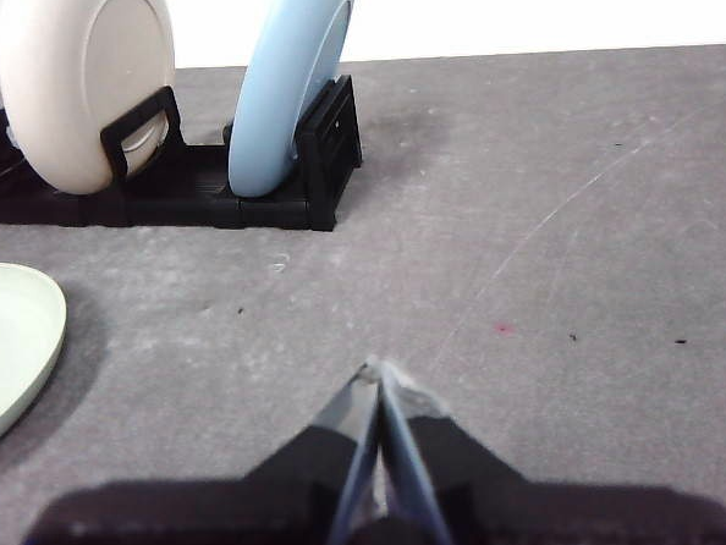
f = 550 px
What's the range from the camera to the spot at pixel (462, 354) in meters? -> Approximately 0.291 m.
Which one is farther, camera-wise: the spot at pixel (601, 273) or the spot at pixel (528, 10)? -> I think the spot at pixel (528, 10).
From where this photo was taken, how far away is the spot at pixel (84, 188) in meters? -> It's roughly 0.424 m from the lens.
